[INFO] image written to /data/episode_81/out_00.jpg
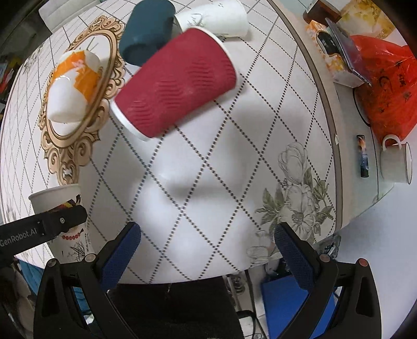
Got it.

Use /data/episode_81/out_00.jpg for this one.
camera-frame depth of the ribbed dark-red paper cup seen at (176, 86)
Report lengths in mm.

The z-distance from the camera to the ribbed dark-red paper cup seen at (176, 86) is 121 millimeters.

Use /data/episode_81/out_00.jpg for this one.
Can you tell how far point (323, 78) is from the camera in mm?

The camera is separated from point (323, 78) by 196 millimeters.

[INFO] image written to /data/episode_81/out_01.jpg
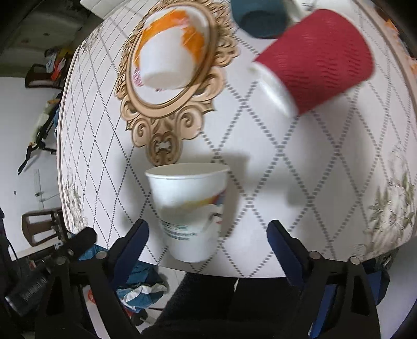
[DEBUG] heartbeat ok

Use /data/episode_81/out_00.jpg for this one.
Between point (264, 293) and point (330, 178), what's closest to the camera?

Weighing point (264, 293) against point (330, 178) for camera distance, the nearer is point (330, 178).

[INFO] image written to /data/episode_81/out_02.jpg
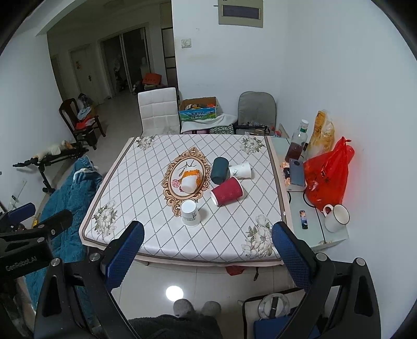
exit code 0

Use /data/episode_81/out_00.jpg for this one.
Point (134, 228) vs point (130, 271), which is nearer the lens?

Of point (134, 228) and point (130, 271), the shallower in depth is point (134, 228).

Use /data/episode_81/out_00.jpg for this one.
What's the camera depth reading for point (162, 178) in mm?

The picture puts point (162, 178) at a depth of 189 millimeters.

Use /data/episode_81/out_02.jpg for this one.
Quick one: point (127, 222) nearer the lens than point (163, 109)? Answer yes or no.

yes

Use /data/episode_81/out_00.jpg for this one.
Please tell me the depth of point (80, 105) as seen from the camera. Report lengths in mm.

The distance from the camera to point (80, 105) is 155 millimeters.

